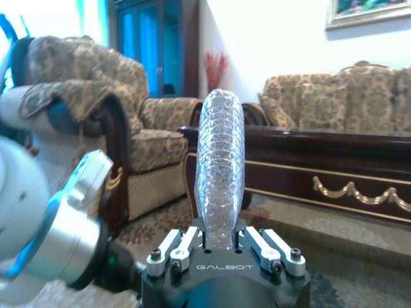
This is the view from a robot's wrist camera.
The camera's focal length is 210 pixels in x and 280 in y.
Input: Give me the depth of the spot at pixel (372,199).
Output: ~679 mm
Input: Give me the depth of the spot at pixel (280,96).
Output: ~2417 mm
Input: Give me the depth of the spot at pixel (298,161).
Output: ~786 mm
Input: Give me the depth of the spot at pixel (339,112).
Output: ~2044 mm
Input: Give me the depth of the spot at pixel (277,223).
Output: ~1413 mm
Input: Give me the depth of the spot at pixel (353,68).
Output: ~2161 mm
